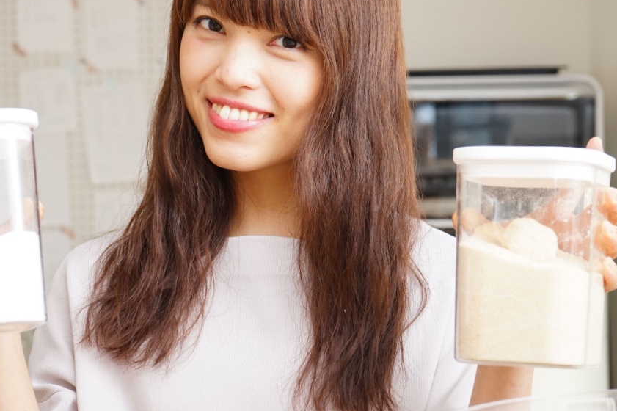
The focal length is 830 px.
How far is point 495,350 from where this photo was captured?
62 centimetres

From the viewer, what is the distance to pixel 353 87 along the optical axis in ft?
3.15

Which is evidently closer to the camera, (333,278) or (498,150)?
(498,150)

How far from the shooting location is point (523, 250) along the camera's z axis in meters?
0.62

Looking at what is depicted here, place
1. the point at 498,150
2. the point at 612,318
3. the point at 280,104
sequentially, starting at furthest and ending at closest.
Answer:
the point at 612,318 → the point at 280,104 → the point at 498,150

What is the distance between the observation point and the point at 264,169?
105 cm

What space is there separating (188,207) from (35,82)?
1.81 metres

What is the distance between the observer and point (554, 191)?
62 cm

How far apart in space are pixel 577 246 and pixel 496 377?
0.18 metres

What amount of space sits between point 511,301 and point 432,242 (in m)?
0.46

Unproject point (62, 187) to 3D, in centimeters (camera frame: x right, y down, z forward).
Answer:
(-81, -6, 268)

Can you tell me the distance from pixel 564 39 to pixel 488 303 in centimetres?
226

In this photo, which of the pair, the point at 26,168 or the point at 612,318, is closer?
the point at 26,168

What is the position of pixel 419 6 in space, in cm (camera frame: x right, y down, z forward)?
(36, -64, 268)

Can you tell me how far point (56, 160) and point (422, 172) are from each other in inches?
47.0

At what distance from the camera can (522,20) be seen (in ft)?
8.82

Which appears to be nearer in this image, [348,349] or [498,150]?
[498,150]

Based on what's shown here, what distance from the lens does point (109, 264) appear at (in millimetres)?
1052

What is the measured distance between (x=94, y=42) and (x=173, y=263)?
182 cm

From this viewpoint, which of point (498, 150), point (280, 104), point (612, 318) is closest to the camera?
point (498, 150)

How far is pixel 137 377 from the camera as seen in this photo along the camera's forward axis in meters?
0.98

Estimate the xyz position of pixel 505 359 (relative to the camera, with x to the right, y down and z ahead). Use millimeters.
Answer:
(143, 112, 620)

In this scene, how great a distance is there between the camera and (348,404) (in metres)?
0.95
